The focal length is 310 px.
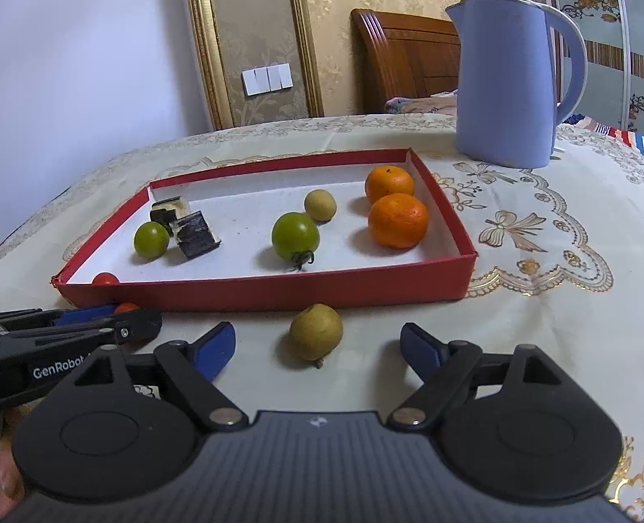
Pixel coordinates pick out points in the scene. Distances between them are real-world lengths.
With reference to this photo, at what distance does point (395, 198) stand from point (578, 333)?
15.6 cm

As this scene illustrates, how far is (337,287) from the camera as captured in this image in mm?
171

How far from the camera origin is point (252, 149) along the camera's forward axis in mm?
494

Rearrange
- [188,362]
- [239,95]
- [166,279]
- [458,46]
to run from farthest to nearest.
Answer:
[458,46] → [239,95] → [166,279] → [188,362]

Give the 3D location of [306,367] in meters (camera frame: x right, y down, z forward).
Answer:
(-0.008, 0.055, 0.156)

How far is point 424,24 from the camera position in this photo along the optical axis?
1078 millimetres

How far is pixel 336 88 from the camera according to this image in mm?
1101

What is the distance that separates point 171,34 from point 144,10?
0.147m

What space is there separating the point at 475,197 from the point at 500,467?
0.935 ft

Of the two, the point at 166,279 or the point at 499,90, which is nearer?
the point at 166,279

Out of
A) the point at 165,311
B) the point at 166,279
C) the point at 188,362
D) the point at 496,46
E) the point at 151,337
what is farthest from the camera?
the point at 496,46

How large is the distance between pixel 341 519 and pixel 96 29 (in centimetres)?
120.2

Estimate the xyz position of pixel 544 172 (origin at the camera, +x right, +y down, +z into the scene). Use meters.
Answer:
(0.285, -0.110, 0.313)

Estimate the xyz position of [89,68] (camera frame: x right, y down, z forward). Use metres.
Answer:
(-0.748, -0.611, 0.643)

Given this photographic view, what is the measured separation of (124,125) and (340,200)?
3.047ft

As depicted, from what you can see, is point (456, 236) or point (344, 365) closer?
point (344, 365)

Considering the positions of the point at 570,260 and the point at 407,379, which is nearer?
the point at 407,379

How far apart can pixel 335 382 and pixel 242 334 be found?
6.5 cm

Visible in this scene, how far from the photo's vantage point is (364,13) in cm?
94.4

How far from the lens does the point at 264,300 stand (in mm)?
180

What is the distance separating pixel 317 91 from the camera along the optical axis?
3.374 feet

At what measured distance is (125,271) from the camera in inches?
9.82

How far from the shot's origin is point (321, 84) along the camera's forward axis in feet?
3.493
